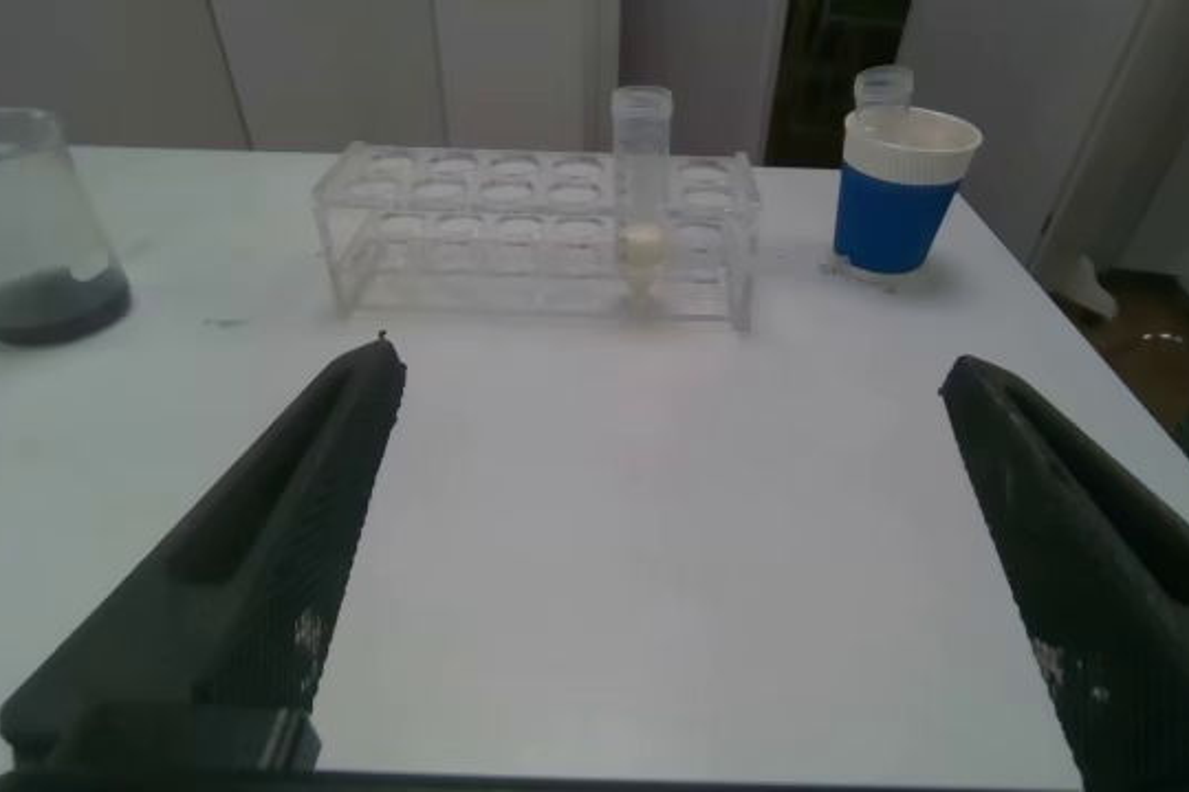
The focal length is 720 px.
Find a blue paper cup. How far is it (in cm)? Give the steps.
Position in the image: (899, 179)
Endpoints: (899, 278), (915, 109)
Size in pixels = √((915 - 899)² + (278 - 109)²) = 170 px
True size ≈ 10.1 cm
Distance from the camera = focal length × true size / size in pixels = 720 × 10.1 / 170 = 42.8 cm
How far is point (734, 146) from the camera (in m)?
1.23
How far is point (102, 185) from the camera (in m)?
0.54
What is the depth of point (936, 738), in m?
0.23
